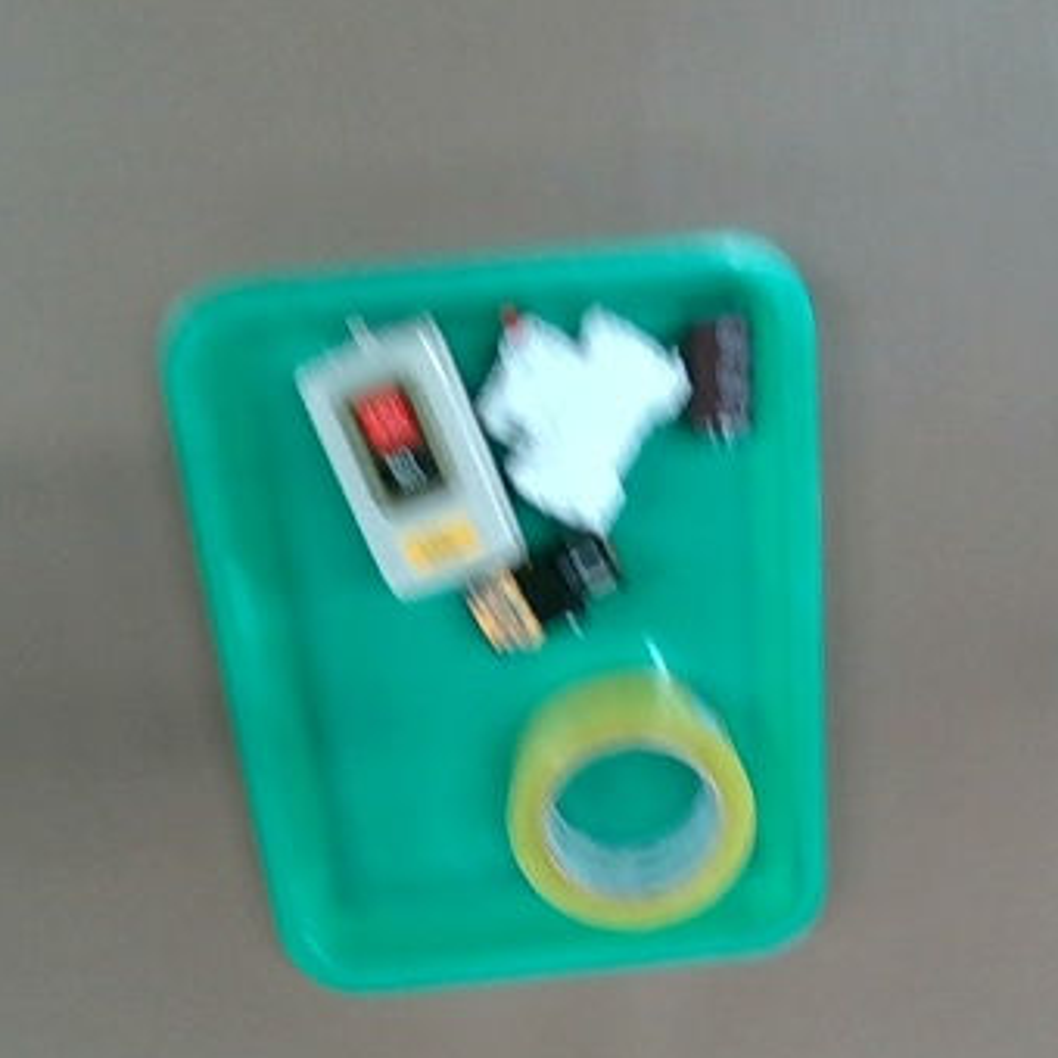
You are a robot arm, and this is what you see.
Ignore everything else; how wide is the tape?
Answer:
10.9 cm
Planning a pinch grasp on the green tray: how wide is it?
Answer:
26.5 cm
